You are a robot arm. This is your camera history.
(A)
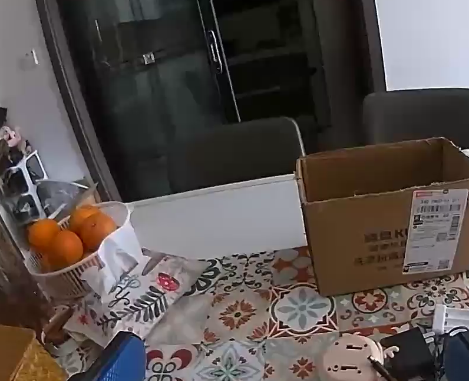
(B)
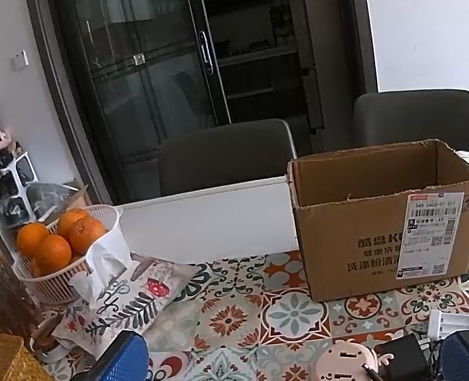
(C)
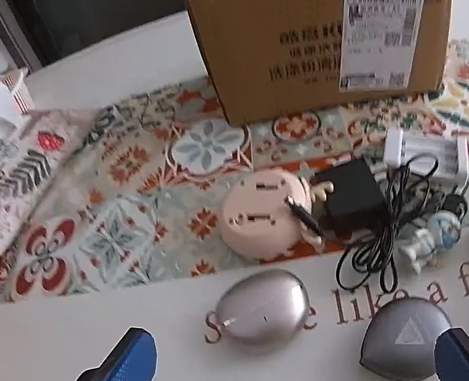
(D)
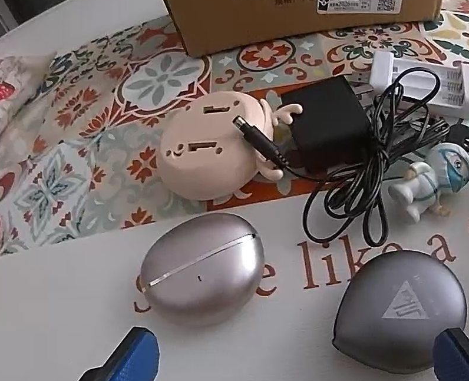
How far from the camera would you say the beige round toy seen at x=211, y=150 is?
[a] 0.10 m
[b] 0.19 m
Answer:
[b]
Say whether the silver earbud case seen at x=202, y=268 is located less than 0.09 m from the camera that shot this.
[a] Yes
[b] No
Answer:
[b]
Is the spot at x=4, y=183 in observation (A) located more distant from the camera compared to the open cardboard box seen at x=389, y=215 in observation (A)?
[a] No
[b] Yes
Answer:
[b]
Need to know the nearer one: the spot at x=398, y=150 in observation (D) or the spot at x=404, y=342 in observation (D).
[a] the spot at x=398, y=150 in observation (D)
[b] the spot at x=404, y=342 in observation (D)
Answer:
[b]
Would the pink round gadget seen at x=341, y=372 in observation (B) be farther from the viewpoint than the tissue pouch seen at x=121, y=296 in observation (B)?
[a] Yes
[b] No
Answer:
[b]
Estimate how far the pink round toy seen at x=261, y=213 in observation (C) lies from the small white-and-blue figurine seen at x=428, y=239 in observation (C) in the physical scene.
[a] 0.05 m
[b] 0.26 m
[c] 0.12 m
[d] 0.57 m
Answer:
[c]
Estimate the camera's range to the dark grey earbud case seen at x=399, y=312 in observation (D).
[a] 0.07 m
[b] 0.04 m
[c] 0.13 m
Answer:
[c]
